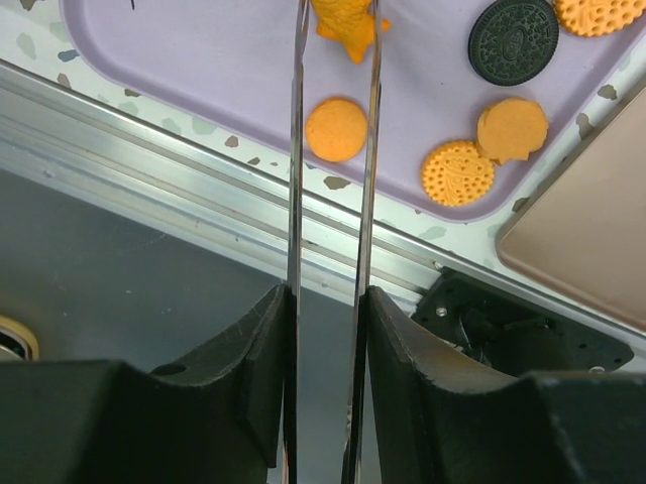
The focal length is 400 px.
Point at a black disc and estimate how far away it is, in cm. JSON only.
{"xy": [515, 34], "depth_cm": 21.3}
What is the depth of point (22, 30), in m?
0.254
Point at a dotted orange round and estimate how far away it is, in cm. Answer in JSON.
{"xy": [458, 175], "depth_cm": 26.8}
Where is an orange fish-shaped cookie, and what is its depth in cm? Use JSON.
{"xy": [346, 22], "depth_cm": 21.8}
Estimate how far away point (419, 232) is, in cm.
31.5
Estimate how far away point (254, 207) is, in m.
0.316
